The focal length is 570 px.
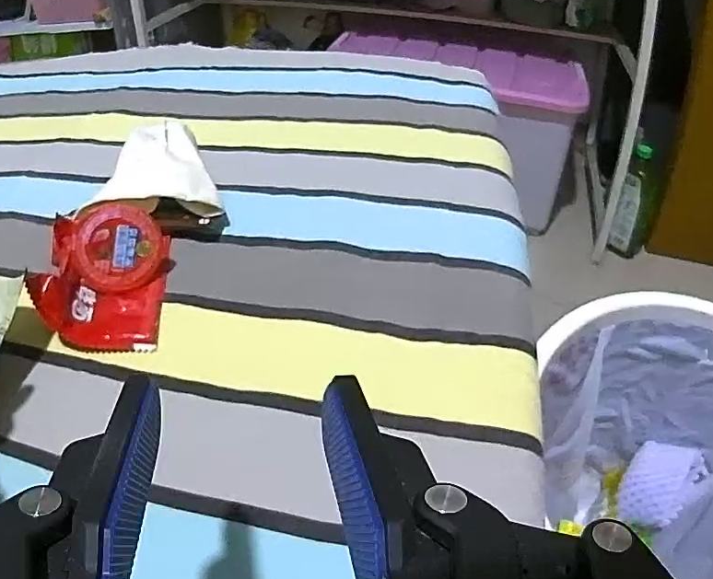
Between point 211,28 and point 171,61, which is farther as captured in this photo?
point 211,28

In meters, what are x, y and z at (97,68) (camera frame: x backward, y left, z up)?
(-0.519, 0.266, 0.234)

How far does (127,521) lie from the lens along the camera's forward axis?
81 mm

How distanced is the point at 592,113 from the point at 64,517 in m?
1.50

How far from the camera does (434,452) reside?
212 millimetres

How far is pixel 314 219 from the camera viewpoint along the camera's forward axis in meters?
0.32

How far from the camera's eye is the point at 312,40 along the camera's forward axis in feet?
4.38

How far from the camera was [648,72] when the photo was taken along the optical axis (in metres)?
0.84

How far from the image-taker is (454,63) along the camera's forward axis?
3.530 feet

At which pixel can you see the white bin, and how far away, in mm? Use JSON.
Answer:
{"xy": [702, 316], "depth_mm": 337}

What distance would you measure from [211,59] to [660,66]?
3.271ft

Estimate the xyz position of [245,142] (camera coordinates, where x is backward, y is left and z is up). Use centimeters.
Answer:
(-39.6, 7.9, 10.7)

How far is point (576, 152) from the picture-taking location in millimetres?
1428

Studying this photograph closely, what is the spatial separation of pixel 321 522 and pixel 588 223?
3.962 feet

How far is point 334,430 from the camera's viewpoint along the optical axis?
4.37 inches

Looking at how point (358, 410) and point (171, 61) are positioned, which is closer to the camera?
point (358, 410)

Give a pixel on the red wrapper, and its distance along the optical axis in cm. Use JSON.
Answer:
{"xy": [108, 283], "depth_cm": 26.6}

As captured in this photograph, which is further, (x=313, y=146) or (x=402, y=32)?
(x=402, y=32)

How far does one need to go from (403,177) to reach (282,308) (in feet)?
0.46
